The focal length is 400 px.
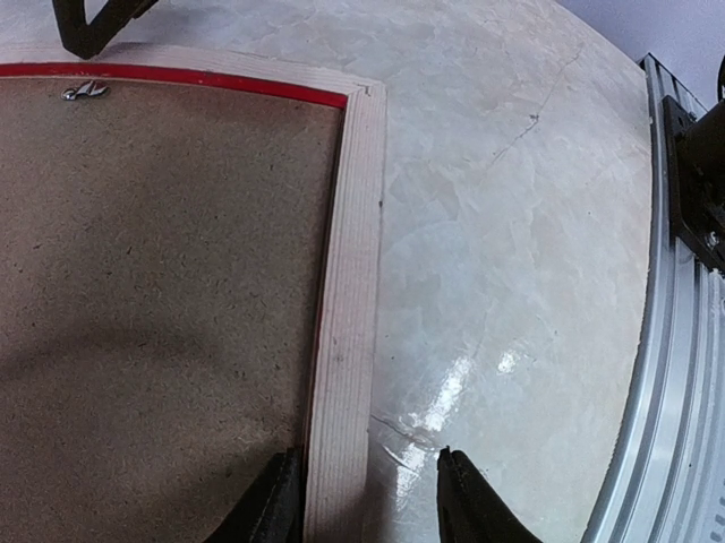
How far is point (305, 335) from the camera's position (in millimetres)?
117

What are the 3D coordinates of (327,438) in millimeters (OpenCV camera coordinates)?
(-10, 45, 103)

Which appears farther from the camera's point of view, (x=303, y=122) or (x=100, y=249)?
(x=303, y=122)

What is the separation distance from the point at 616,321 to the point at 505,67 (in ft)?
0.547

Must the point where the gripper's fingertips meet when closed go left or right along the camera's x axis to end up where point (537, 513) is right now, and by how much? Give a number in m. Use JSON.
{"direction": "right", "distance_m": 0.062}

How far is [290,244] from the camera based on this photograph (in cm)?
12.6

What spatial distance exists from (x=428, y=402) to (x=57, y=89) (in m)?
0.197

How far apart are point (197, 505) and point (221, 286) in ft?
0.211

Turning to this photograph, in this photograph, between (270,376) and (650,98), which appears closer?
(270,376)

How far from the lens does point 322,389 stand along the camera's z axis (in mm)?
108

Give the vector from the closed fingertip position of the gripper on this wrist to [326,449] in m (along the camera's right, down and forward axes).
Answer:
(-0.011, -0.002, 0.007)

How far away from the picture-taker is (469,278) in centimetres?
14.8

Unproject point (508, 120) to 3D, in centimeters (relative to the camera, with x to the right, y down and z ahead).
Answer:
(7.8, -8.2, 19.6)

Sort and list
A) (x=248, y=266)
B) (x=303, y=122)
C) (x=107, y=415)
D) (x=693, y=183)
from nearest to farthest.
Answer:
(x=107, y=415)
(x=248, y=266)
(x=303, y=122)
(x=693, y=183)

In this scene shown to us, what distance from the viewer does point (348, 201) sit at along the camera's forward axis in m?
0.134

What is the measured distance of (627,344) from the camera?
0.159 m

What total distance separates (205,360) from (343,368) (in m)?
0.040

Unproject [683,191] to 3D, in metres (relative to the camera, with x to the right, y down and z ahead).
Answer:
(0.225, -0.057, 0.214)

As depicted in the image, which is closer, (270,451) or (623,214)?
(270,451)

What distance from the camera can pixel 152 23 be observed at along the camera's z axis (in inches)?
6.34

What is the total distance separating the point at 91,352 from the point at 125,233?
39 mm

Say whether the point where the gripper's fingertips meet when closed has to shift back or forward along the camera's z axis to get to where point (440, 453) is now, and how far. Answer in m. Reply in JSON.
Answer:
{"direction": "forward", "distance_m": 0.025}

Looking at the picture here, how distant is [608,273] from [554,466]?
100 mm

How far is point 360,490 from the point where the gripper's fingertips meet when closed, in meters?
0.010

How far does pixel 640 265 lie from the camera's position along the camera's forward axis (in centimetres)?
18.4

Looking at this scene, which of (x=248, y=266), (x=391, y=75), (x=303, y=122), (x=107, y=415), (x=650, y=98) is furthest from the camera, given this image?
(x=650, y=98)

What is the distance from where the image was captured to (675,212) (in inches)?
8.18
